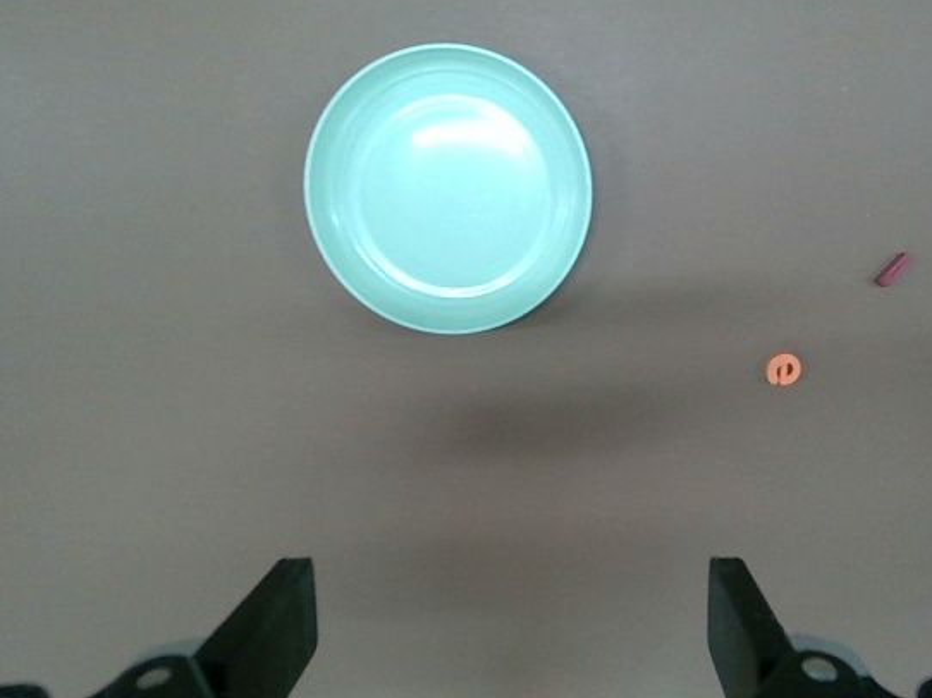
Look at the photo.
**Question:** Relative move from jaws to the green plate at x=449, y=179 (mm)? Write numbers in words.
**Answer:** sixty-six millimetres left, then one hundred thirty-five millimetres up, then three hundred twenty-four millimetres forward

